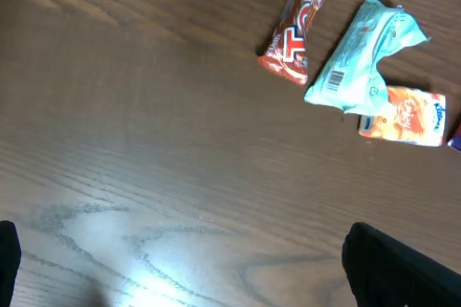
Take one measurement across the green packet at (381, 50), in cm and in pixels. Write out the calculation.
Real span ≈ 10.4 cm
Endpoints: (344, 110), (405, 12)
Span in the image = √((405 − 344)² + (110 − 12)²) = 115 px
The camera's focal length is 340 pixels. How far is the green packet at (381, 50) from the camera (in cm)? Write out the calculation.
Distance = focal length × real span ÷ span in the image = 340 × 10.4 ÷ 115 = 30.7 cm
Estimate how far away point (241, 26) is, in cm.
36.0
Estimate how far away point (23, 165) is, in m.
0.35
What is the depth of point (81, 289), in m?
0.36
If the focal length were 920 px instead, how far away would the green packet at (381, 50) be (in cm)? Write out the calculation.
Distance = focal length × real span ÷ span in the image = 920 × 10.4 ÷ 115 = 83.2 cm
